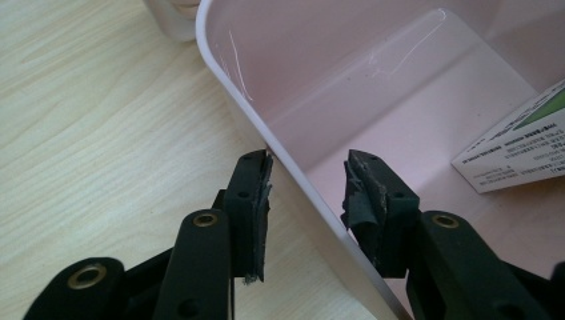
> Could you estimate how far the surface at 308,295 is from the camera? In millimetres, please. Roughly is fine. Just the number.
188
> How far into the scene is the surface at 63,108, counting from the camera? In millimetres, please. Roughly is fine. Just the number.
215
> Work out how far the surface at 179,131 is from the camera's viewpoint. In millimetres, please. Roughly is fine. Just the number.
213
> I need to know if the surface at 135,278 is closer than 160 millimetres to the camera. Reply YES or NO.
YES
